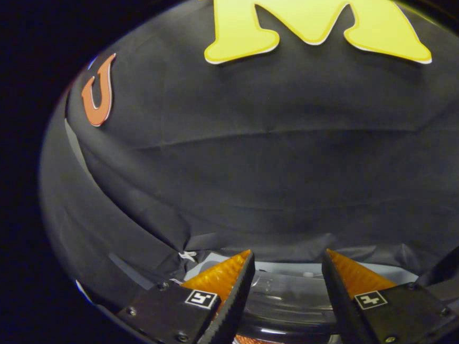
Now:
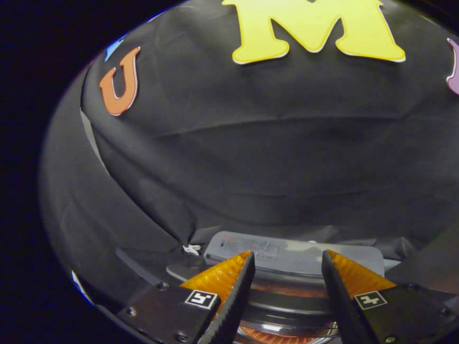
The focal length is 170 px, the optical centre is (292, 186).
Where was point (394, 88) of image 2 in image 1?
[412, 93]
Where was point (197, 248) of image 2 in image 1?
[192, 254]
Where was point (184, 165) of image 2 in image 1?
[170, 178]
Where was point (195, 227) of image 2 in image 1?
[190, 235]
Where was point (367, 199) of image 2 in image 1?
[369, 211]
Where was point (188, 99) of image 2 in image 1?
[164, 108]
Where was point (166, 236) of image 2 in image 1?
[160, 244]
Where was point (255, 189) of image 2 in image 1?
[248, 202]
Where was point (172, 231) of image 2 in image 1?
[166, 239]
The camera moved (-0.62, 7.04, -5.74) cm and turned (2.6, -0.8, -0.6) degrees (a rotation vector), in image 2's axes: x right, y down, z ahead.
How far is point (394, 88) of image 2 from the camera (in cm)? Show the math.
Same point in image 1: (412, 93)
Lens distortion: too large to triangulate
Depth: about 26.8 cm
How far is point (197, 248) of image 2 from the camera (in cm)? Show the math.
Same point in image 1: (192, 254)
Lens distortion: too large to triangulate
Depth: about 94.5 cm
